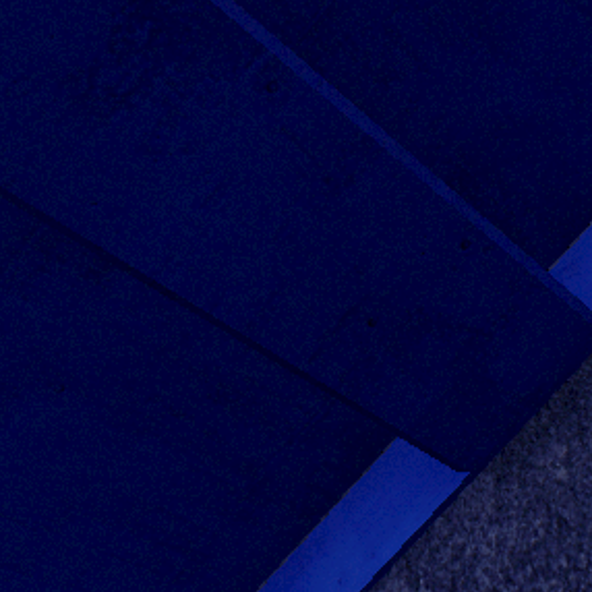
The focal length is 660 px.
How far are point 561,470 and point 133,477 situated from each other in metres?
2.01

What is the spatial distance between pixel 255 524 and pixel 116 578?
768 millimetres

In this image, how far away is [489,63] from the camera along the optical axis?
286 centimetres

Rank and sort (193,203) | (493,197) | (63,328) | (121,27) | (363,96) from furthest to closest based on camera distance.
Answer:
(493,197) > (63,328) > (363,96) > (193,203) > (121,27)

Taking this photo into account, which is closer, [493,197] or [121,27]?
[121,27]

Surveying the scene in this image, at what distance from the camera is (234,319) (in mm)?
2595

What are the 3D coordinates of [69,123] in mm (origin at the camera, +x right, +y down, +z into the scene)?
(-738, -570, 2090)

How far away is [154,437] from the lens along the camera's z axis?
3.39 m

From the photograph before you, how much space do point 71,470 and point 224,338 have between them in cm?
99

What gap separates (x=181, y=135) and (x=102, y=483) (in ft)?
6.54

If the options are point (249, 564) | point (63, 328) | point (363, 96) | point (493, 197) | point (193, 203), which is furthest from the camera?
point (249, 564)

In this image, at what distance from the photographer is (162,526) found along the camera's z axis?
3675 millimetres

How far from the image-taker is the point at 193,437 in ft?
11.3

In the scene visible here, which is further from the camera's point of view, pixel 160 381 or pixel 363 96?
pixel 160 381

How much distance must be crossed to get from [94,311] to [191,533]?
143 cm

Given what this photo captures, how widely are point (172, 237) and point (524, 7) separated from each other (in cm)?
184

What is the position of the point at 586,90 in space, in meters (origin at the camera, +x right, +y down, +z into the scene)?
(1.39, -0.99, 3.04)

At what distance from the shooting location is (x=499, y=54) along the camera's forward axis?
2.85 m

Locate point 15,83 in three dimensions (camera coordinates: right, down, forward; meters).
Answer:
(-0.88, -0.67, 1.99)

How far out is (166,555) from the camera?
3779 millimetres

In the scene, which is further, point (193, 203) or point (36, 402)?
point (36, 402)

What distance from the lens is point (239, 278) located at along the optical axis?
2.51m

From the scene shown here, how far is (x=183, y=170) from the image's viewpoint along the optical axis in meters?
2.26
